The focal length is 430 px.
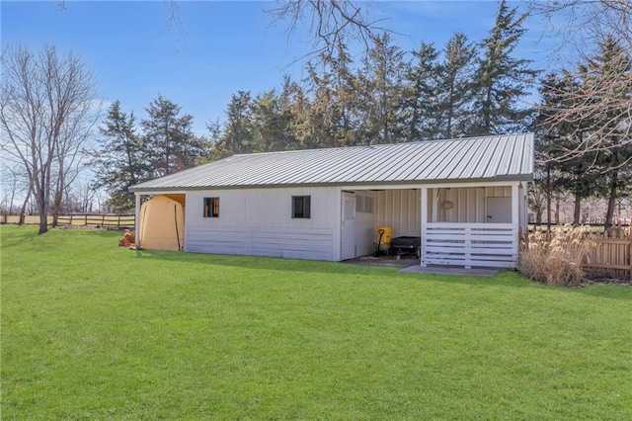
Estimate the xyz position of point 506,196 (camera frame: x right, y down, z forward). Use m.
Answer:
(5.75, -0.43, 13.03)

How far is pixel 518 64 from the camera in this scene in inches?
1009

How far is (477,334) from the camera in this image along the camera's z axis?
5.08 meters

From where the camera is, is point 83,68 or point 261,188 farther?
point 83,68

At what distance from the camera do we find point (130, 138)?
34094 millimetres

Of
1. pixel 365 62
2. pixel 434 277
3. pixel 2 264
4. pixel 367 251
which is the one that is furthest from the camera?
pixel 367 251

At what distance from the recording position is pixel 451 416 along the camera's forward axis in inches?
126

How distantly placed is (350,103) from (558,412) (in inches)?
119

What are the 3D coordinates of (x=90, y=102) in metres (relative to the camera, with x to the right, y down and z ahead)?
(-13.92, -6.67, 26.58)

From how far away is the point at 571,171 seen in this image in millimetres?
23172

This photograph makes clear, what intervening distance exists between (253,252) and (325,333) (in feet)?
29.2

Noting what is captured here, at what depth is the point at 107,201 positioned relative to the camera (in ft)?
112

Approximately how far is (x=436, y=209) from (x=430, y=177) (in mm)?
2143

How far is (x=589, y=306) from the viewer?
641 centimetres

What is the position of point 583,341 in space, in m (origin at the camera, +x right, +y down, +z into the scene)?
(2.99, 1.46, 4.82)

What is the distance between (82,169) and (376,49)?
108ft

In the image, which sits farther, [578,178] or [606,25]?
[578,178]

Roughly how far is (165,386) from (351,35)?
337 centimetres

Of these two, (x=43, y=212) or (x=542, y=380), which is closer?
(x=542, y=380)

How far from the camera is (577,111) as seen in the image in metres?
4.39

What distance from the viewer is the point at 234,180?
47.9 ft

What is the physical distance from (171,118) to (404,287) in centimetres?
3284

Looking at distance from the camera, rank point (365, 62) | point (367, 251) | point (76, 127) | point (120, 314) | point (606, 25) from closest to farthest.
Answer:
point (365, 62) → point (606, 25) → point (120, 314) → point (367, 251) → point (76, 127)
